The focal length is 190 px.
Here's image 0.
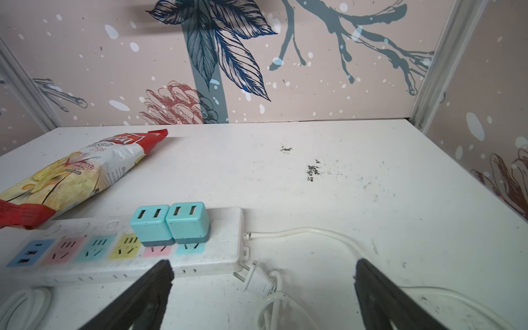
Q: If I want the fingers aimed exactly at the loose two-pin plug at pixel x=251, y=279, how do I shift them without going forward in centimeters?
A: left by 1.1; down by 11.2
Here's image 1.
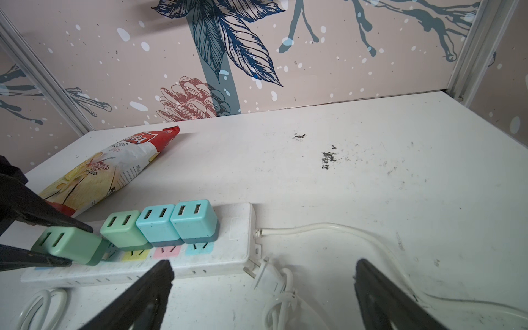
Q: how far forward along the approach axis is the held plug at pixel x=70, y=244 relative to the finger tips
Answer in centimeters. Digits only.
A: 6.8
